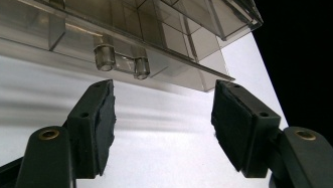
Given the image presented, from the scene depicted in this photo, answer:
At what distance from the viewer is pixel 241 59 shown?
46.8cm

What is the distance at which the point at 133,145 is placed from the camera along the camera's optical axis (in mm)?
171

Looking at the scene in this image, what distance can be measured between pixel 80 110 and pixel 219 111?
0.060 meters

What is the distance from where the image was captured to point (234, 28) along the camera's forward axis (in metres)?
0.187

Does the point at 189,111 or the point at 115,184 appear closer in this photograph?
the point at 115,184

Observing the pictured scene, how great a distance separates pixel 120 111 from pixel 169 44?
7.2 cm

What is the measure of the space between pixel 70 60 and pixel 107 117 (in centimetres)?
8.5

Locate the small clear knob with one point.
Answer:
(104, 57)

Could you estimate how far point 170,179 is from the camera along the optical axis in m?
0.188

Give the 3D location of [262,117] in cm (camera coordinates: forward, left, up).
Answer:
(7.7, -3.3, -0.8)

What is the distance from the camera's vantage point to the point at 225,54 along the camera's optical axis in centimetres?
41.1

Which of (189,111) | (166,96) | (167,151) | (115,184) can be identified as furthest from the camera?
(189,111)

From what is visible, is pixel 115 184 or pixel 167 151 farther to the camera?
pixel 167 151

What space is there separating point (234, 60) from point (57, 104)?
1.187ft

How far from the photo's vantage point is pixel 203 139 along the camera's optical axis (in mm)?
250

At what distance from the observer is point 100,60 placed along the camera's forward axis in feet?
0.358

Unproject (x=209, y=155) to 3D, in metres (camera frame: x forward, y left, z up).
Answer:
(0.248, -0.048, -0.069)

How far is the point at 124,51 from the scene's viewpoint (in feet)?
0.394
